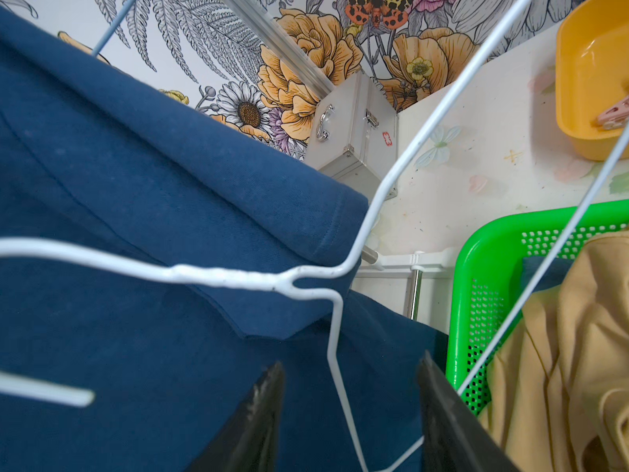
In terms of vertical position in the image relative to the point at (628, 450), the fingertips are further up.
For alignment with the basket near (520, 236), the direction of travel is right.
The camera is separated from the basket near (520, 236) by 31.2 centimeters.
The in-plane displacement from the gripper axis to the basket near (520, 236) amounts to 19.7 centimeters to the right and 6.1 centimeters down.
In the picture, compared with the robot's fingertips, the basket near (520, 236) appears higher.
